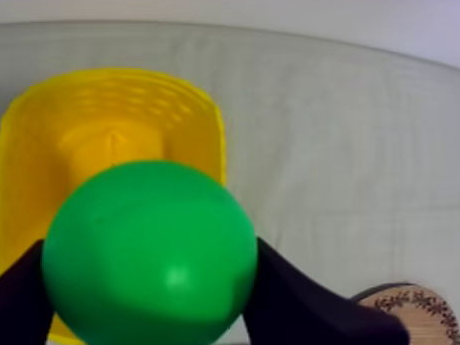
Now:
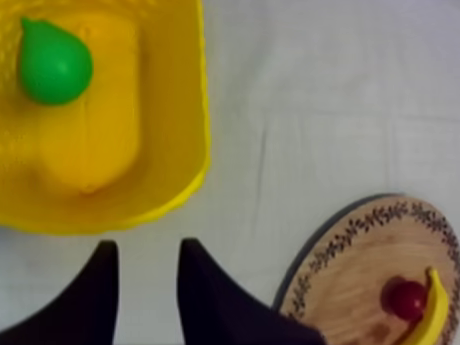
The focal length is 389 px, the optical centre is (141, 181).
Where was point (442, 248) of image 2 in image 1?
[441, 328]
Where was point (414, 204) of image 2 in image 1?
[416, 292]
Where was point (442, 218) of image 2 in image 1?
[442, 302]
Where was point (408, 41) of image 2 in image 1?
[422, 130]
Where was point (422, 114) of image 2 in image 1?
[431, 203]
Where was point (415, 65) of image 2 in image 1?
[427, 154]
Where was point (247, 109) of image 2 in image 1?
[263, 212]
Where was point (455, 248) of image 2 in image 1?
[453, 328]
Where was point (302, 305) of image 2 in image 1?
out of view
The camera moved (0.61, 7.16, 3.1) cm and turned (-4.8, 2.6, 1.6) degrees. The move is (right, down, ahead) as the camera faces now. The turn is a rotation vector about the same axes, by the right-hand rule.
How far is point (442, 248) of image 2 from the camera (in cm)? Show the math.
Match in image 1: (441, 328)
Lens distortion: too large to triangulate
Depth ≈ 39.2 cm
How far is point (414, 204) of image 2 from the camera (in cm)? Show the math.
Match in image 1: (416, 292)
Lens distortion: too large to triangulate
Depth ≈ 38.6 cm
